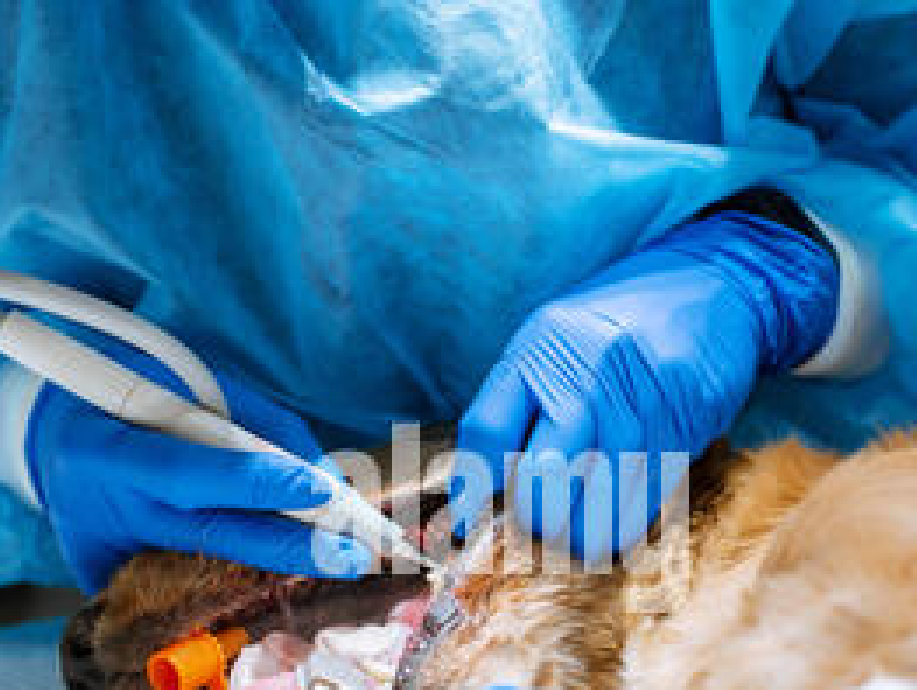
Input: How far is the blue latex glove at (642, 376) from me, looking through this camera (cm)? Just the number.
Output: 61.6
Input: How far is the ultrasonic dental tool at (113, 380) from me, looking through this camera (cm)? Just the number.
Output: 63.0
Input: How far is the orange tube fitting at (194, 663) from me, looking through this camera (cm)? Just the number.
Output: 62.6
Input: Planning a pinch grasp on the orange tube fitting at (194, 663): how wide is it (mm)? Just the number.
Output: 17
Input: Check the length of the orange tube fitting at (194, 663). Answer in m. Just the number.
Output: 0.037
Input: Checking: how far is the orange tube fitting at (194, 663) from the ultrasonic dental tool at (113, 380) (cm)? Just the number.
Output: 10.4
